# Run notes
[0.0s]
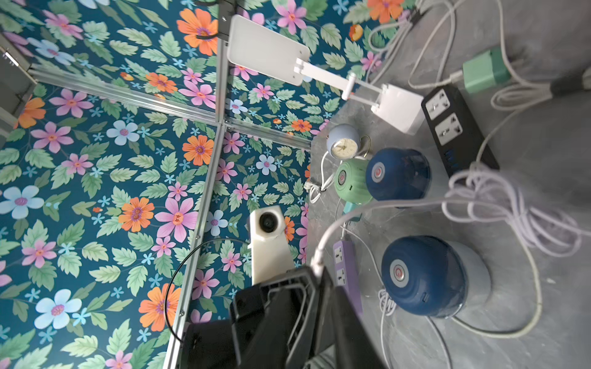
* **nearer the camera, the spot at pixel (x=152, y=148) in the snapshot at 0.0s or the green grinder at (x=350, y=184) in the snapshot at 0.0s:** the green grinder at (x=350, y=184) in the snapshot at 0.0s
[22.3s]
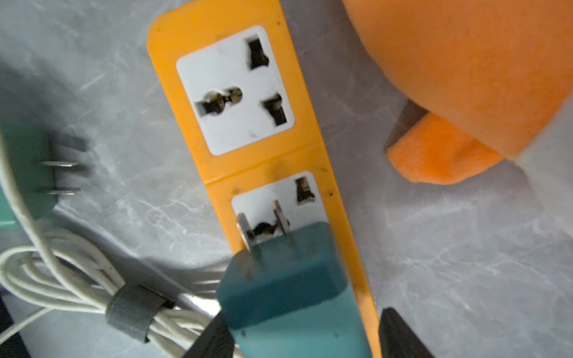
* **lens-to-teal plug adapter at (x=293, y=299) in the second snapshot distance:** 76 millimetres
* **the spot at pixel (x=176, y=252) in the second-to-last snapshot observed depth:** 710 millimetres
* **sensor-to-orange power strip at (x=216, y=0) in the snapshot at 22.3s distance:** 85 millimetres
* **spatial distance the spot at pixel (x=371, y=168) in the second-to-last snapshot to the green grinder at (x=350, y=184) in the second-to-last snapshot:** 65 millimetres
